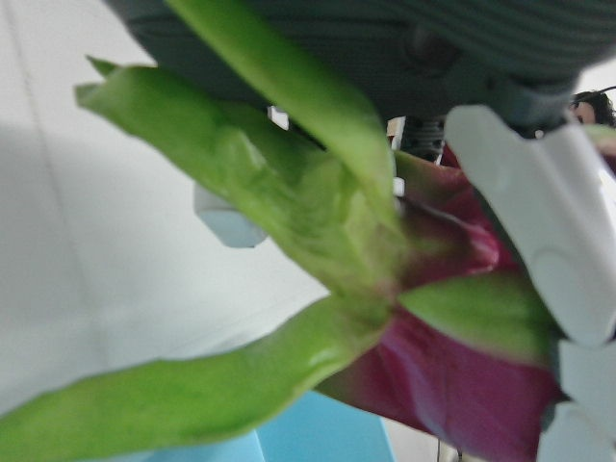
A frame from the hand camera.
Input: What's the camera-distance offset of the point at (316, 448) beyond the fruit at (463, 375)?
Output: 25.3 cm
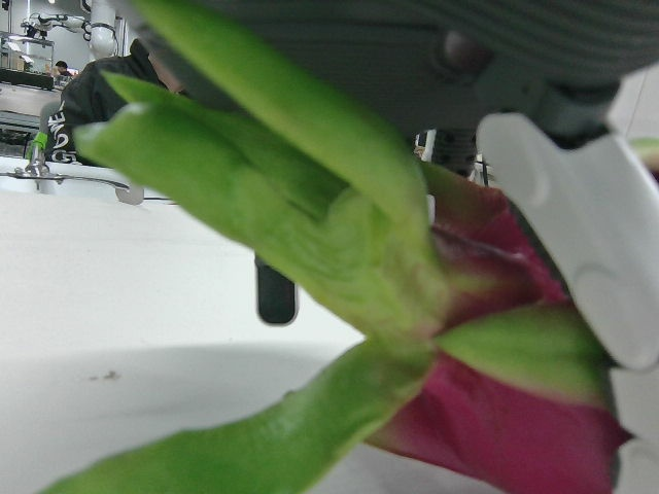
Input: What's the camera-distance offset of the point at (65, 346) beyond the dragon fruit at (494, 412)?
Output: 9.6 cm
